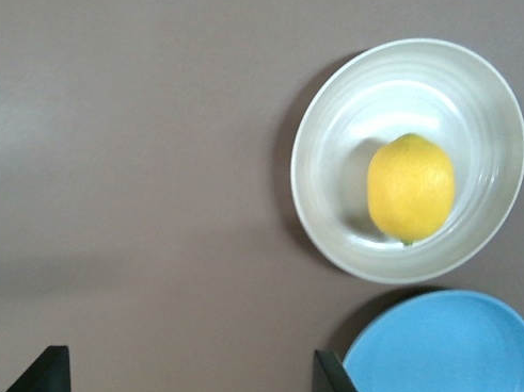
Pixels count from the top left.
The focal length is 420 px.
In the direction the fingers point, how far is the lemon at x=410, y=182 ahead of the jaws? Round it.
14 centimeters.
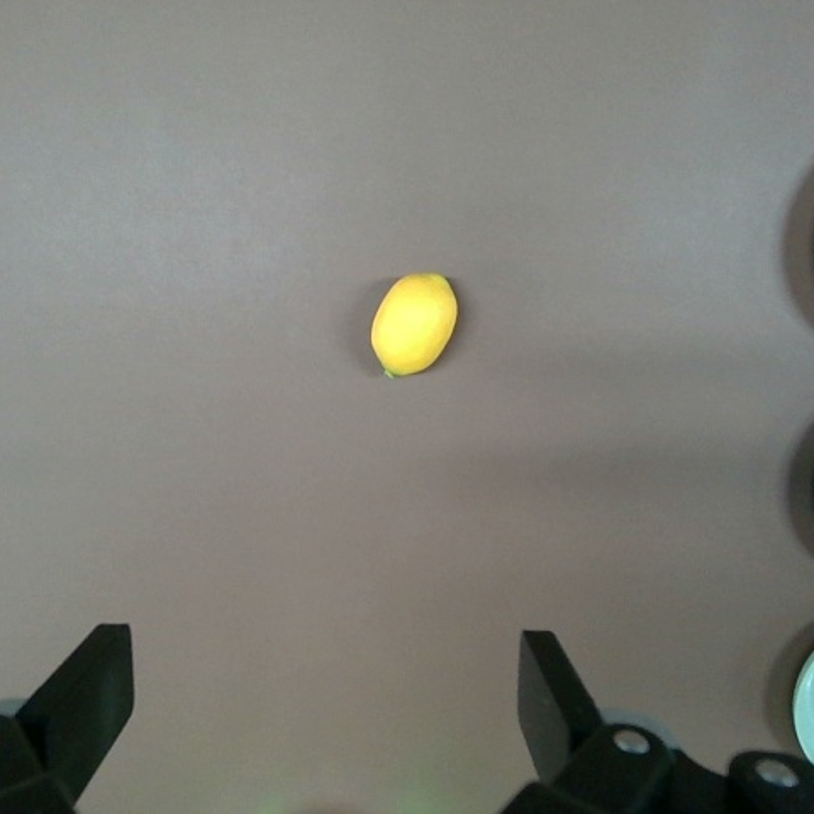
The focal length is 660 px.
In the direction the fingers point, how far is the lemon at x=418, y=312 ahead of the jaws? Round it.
37 centimeters.
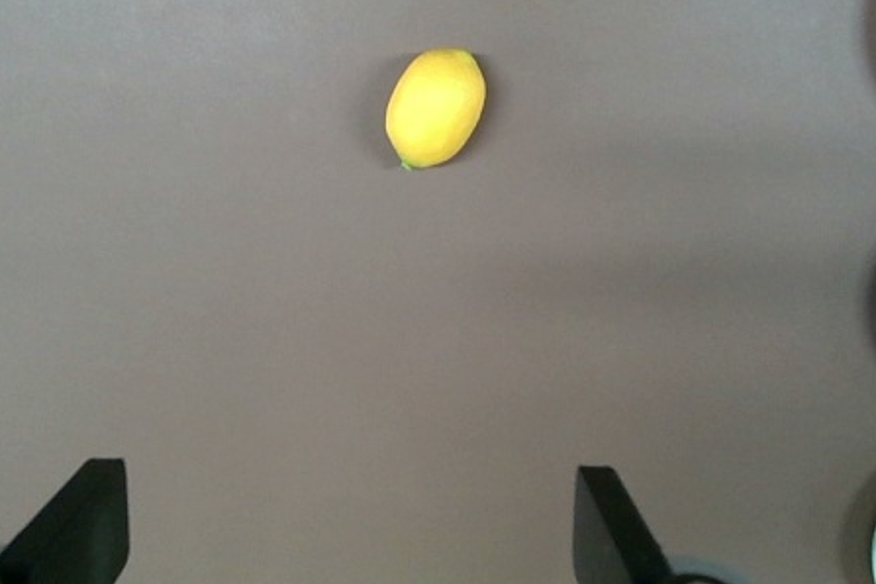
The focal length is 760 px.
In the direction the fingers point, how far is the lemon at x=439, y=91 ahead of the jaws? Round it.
36 centimeters.
